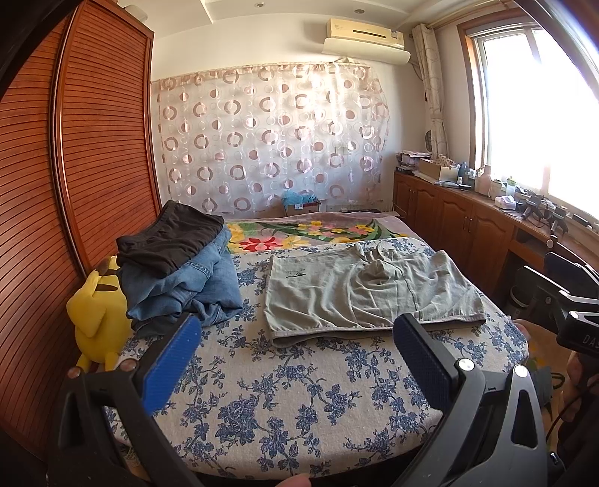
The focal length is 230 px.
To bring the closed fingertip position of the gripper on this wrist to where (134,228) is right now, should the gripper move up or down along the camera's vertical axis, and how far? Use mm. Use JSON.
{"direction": "up", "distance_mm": 136}

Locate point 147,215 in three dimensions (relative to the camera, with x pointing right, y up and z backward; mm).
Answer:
(-824, 182, -1054)

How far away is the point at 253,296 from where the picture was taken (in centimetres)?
41.1

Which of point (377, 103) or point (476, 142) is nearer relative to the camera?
point (476, 142)

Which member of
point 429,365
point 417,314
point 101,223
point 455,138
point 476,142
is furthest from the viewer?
point 455,138

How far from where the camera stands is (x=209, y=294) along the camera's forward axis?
354mm

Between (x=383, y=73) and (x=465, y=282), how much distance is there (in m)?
2.344

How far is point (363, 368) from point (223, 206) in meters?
2.138

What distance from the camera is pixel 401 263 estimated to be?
47.4cm

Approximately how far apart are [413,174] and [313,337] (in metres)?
2.143

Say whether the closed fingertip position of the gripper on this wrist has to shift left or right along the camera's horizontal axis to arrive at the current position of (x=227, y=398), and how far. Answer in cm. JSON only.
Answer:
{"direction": "left", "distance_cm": 8.5}

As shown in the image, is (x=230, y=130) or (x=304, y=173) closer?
(x=230, y=130)

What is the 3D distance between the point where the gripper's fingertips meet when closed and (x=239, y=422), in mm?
184

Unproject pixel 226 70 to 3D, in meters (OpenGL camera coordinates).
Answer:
(-0.663, 1.656, -1.582)

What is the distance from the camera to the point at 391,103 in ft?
6.154

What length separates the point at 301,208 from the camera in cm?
204.8

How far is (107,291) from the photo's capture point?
1.714 feet

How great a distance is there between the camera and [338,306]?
36.9 centimetres

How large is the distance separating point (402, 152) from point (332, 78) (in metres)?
1.011

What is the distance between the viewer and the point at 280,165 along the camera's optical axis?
2.069m

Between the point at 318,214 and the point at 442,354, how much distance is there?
1.514m

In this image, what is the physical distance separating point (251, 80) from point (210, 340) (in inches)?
85.73

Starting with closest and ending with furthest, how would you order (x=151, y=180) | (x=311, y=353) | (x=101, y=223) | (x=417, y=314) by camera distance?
(x=311, y=353) < (x=417, y=314) < (x=101, y=223) < (x=151, y=180)

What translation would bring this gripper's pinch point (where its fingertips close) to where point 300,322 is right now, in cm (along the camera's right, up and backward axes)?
(0.3, -7.5, -20.2)

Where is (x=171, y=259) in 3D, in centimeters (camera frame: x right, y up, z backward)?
(-18.2, -1.5, -29.6)

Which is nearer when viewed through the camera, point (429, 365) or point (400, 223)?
point (429, 365)

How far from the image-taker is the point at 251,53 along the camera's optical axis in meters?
1.547
